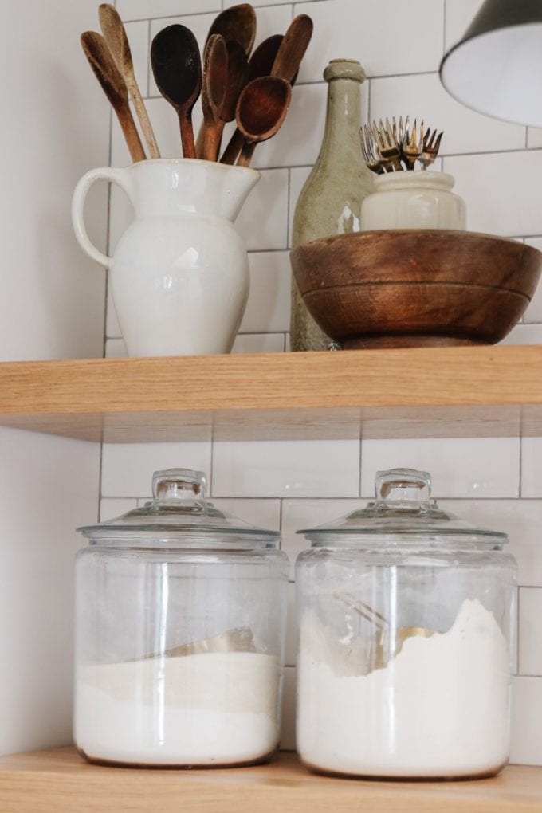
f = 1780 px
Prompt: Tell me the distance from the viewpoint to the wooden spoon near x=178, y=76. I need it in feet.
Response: 5.0 ft.

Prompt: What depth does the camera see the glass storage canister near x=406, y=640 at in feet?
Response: 4.5 ft.

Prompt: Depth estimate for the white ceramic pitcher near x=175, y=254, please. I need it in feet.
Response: 4.9 ft.

